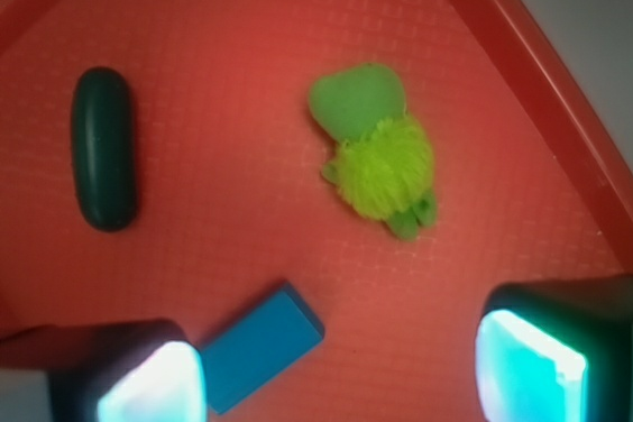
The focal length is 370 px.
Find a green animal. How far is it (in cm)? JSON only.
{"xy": [379, 170], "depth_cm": 15.3}
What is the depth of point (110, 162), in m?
0.156
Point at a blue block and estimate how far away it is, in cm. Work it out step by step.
Location: (263, 343)
Endpoints: (234, 324), (274, 375)
Span in the image = sqrt((274 - 234)^2 + (375 - 324)^2) = 65 px
True span: about 2.9 cm
Distance = focal length * true span / span in the image = 370 * 2.9 / 65 = 16.5 cm
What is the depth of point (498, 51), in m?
0.169
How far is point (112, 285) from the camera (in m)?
0.172
